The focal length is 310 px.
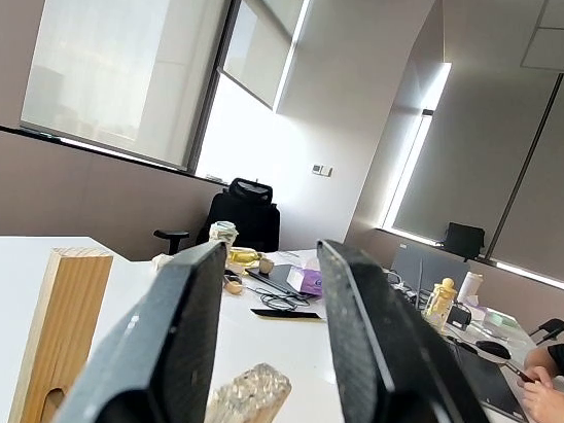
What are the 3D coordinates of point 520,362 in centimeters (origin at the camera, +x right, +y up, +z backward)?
(74.0, -47.0, -94.2)

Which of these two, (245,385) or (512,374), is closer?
(245,385)

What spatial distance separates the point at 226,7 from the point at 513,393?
89.25 inches

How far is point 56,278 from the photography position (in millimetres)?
193

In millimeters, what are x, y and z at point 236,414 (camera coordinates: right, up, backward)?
(-17, -74, -110)

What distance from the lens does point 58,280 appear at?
0.194 metres

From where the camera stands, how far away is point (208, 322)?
81 millimetres

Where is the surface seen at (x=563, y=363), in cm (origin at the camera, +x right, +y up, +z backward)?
(76.9, -41.6, -82.4)

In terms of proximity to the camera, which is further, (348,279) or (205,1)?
(205,1)

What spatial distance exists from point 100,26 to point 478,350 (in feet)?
6.411

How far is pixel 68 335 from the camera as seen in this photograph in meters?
0.199

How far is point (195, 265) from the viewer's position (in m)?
0.075

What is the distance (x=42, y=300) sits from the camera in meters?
0.194

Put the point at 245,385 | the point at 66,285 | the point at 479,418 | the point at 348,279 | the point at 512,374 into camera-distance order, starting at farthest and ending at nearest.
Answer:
the point at 512,374 → the point at 66,285 → the point at 245,385 → the point at 348,279 → the point at 479,418

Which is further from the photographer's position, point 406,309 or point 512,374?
point 512,374

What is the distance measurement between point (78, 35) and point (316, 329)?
156.7cm

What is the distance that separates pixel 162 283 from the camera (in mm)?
70

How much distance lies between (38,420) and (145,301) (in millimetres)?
204

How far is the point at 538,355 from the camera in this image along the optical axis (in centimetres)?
85.8

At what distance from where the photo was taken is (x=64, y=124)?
1.437 metres

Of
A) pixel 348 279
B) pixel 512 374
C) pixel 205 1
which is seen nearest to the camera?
pixel 348 279

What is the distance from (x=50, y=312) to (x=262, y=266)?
824 mm
